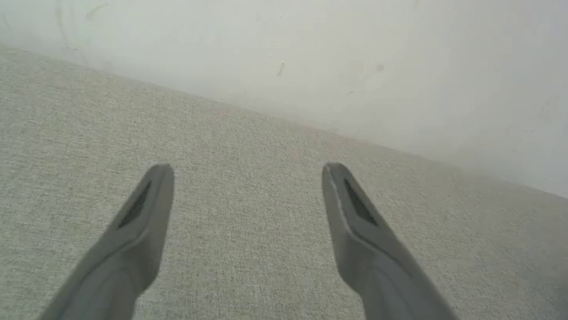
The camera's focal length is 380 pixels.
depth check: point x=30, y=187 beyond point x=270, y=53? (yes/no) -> no
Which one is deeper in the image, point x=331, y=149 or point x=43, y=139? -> point x=331, y=149
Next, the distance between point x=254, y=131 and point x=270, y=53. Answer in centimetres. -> 17.1 centimeters
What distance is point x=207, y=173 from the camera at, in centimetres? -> 26.1 centimeters
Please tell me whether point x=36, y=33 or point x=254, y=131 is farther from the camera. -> point x=36, y=33
